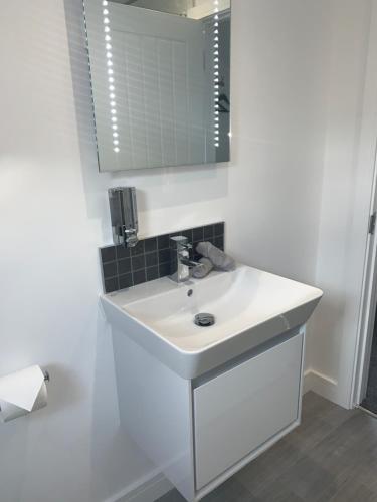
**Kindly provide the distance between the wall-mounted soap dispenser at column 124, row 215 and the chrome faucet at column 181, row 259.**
25.4 centimeters

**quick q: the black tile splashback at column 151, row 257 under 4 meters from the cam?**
Yes

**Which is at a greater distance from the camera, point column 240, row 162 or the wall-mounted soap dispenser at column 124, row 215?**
Point column 240, row 162

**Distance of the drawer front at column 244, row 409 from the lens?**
167.1 centimeters

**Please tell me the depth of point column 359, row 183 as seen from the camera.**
220.2 centimeters

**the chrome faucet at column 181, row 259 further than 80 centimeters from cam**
Yes

